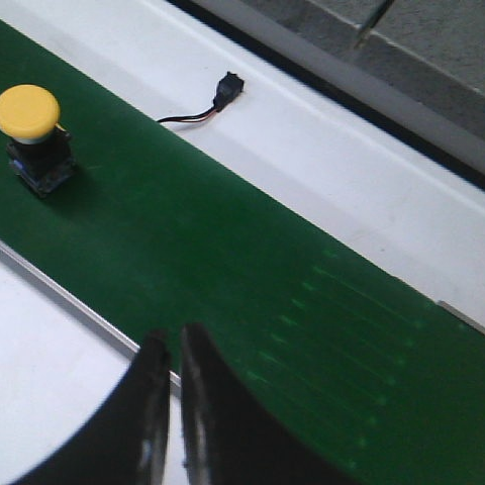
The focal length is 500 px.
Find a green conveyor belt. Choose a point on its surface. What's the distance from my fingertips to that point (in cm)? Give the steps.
Where the fingertips would meet: at (185, 367), depth ≈ 11.7 cm
Green conveyor belt: at (157, 234), depth ≈ 34.7 cm
Ahead = object depth − fingertip depth = 34.7 − 11.7 = 23.0 cm
Right of the fingertips ≈ -1.4 cm
Down from the fingertips ≈ -2.9 cm
Straight-line distance = √(ahead² + right² + down²) = √(23.0² + (-1.4)² + (-2.9)²) = 23.2 cm
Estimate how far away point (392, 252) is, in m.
0.432
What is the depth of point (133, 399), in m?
0.081
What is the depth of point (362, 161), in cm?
47.1
